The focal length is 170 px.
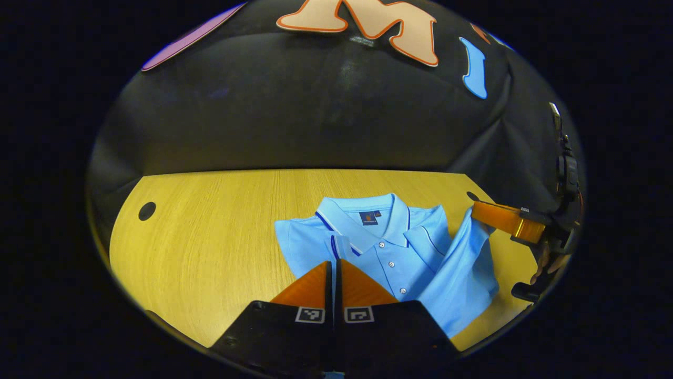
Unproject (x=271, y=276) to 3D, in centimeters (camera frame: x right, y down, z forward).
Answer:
(-7.5, 10.9, 16.0)

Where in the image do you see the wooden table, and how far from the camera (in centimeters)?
[210, 237], 17.6 centimeters

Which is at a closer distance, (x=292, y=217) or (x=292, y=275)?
(x=292, y=275)

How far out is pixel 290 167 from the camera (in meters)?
0.344

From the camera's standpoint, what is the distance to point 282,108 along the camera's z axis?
9.46 inches

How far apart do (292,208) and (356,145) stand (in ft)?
0.655

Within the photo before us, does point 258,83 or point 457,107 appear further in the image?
point 457,107

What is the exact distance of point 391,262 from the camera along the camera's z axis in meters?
0.197

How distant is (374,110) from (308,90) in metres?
0.132

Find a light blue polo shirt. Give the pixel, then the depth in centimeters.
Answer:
(384, 247), 21.6 centimeters

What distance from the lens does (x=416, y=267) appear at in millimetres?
191

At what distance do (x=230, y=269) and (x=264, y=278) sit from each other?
0.148ft

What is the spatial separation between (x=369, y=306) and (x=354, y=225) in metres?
0.172

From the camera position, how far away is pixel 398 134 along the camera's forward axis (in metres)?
0.342

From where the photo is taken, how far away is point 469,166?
0.524 meters

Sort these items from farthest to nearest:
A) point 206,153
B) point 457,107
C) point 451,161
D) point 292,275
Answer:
1. point 451,161
2. point 457,107
3. point 206,153
4. point 292,275

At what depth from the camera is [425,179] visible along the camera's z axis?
1.361ft

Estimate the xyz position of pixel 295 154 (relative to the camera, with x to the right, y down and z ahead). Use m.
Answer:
(-0.082, -0.085, 0.322)

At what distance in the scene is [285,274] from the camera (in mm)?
166
